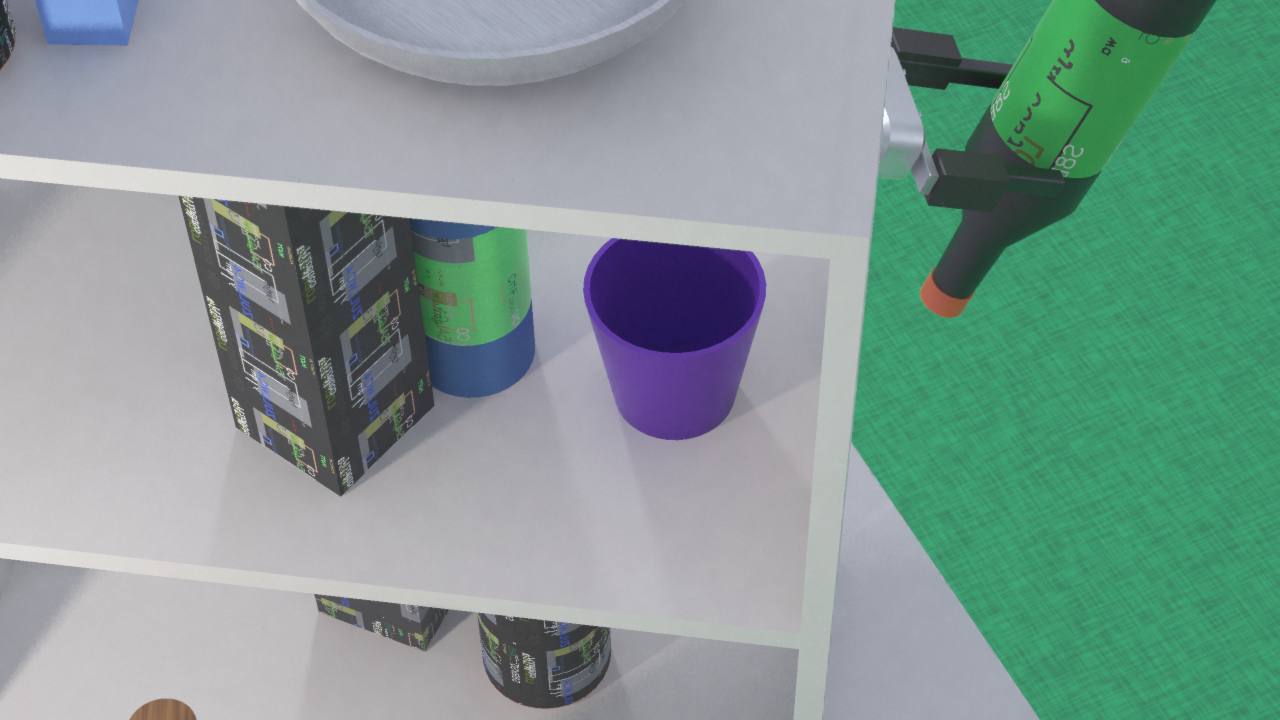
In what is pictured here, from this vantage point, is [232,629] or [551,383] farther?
[232,629]

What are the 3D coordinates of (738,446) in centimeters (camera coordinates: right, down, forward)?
(4.7, 4.1, 108.9)

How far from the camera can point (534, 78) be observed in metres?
0.826

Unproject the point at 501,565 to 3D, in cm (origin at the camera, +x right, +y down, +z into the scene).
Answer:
(-6.3, 9.4, 104.9)

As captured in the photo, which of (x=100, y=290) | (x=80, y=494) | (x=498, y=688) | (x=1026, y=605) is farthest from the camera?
(x=1026, y=605)

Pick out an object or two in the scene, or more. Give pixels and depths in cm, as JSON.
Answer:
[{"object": "bottle", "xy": [1062, 121], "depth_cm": 129.0}]

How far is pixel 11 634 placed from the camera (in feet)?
4.403

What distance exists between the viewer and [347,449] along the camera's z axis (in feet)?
3.465

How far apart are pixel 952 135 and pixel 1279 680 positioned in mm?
806

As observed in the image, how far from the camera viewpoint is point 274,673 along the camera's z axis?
4.342ft

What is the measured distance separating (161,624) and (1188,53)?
187.8cm

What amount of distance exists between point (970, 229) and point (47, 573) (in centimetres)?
59.0

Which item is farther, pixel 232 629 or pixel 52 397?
pixel 232 629

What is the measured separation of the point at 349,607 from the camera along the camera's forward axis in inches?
52.26

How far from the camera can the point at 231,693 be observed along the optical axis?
1315 millimetres

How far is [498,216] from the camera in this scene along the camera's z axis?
2.736 feet

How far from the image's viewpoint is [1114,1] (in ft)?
4.051

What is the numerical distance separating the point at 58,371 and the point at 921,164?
1.576 ft
